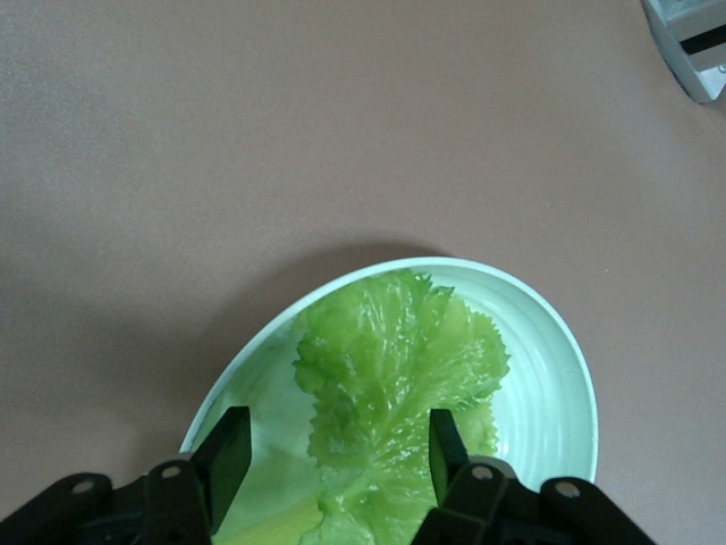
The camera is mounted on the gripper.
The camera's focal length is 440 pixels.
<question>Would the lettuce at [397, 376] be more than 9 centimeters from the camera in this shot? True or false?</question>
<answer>true</answer>
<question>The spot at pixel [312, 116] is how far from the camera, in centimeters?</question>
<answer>17.4 centimeters</answer>
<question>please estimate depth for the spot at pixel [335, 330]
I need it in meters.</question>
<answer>0.166 meters</answer>
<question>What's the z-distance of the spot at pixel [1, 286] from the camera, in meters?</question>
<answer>0.140 meters</answer>
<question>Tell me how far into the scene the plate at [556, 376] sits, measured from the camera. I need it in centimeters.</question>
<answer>21.5 centimeters</answer>
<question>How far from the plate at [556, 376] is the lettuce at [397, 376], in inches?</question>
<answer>3.5 inches</answer>
